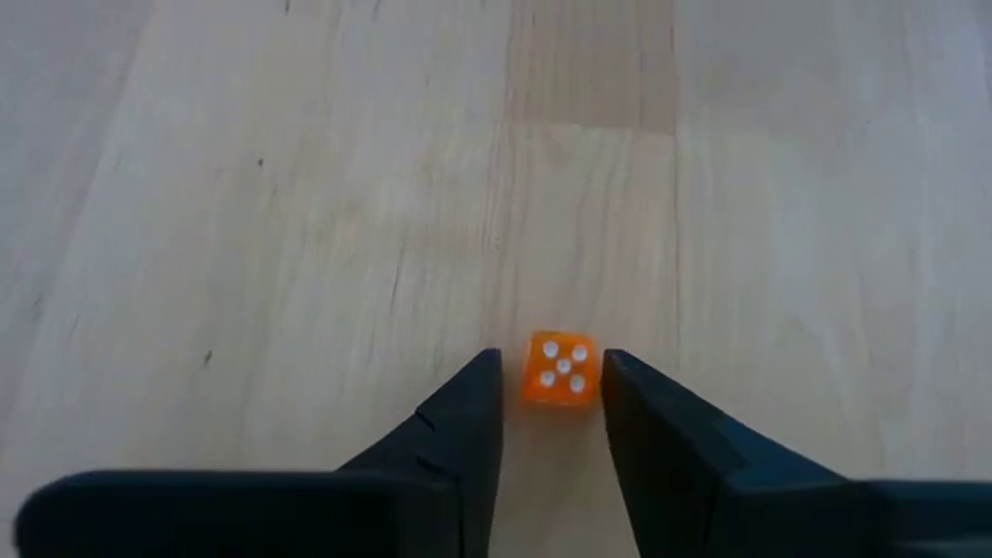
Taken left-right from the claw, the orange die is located 3mm right.
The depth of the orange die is 107mm.
